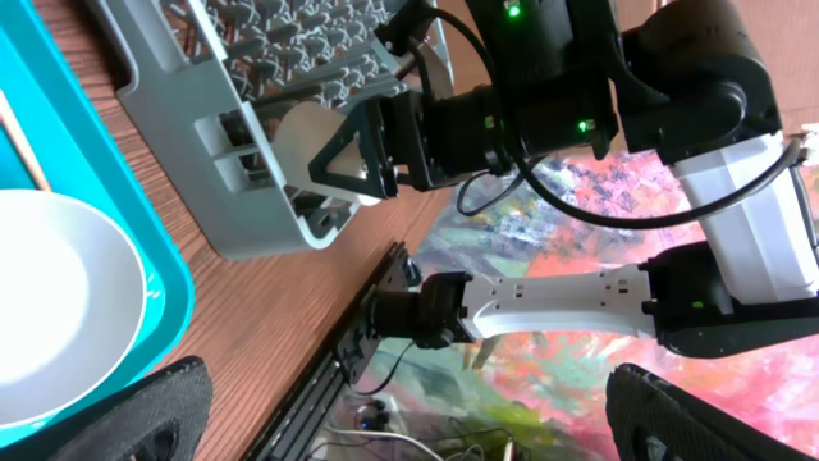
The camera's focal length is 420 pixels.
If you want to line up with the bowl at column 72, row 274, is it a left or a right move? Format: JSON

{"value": "left"}

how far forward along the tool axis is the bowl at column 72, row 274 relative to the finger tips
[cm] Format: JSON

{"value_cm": 15.5}

